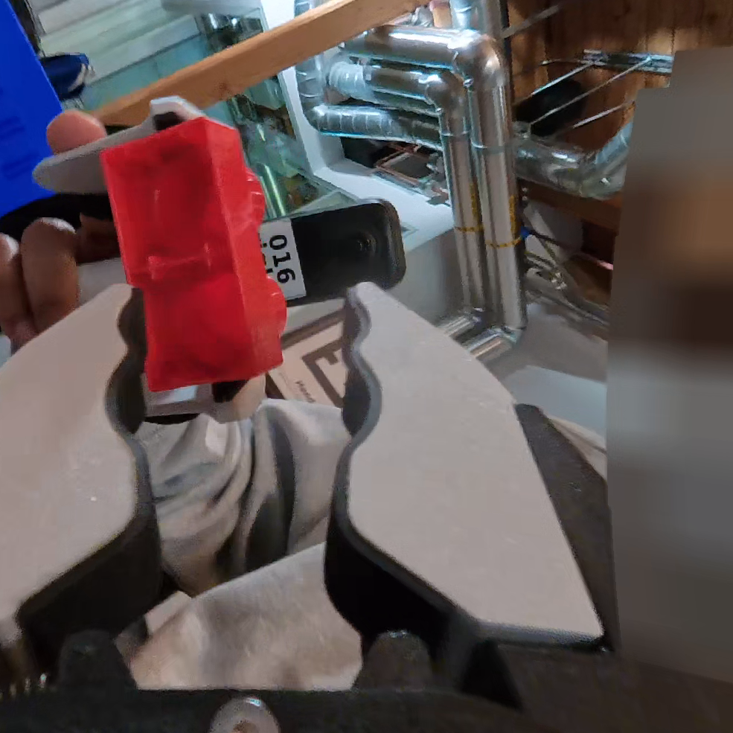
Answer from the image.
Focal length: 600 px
Query: Check: the point at (391, 615) nearer than 40 mm to camera?
Result: No
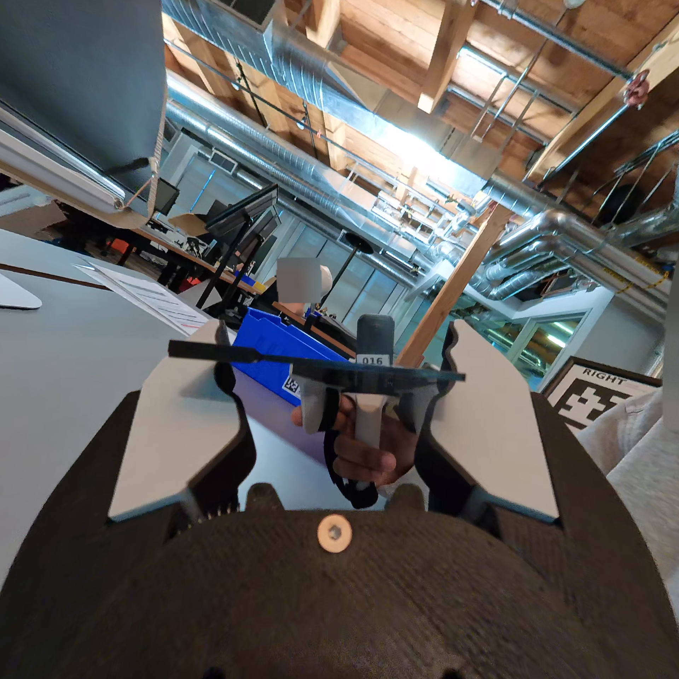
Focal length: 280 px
Query: Check: the point at (666, 109) nearer than 4000 mm to camera?
Result: Yes
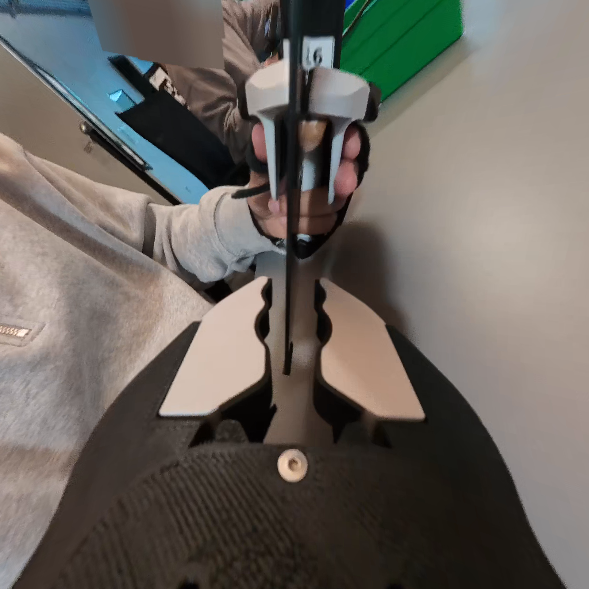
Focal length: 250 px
Query: Check: the point at (136, 389) nearer than 54 mm to camera?
Result: No
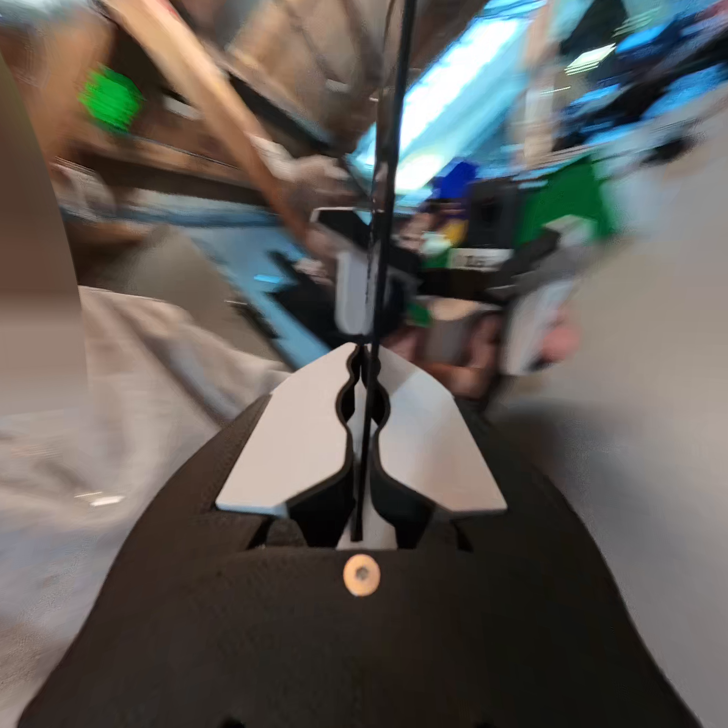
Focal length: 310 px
Query: Check: the point at (529, 502) nearer than 30 mm to camera?
Result: No
